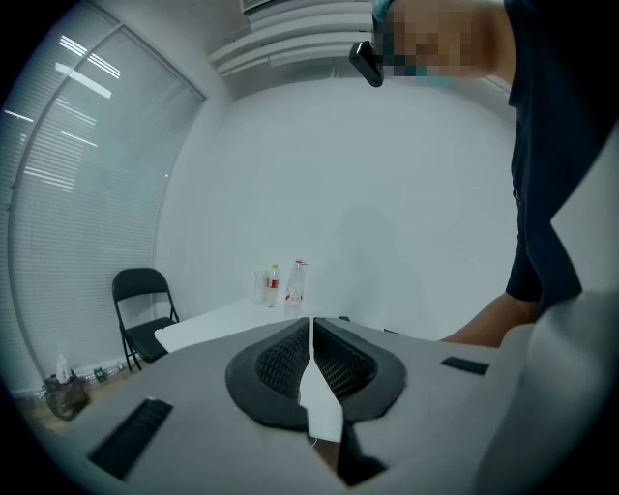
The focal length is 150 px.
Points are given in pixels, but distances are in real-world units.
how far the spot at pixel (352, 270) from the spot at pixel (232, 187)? 103 cm
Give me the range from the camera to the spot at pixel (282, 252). 84 cm
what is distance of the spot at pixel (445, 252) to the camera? 64 cm
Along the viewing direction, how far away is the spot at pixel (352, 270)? 75 cm
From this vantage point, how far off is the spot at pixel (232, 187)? 98 cm
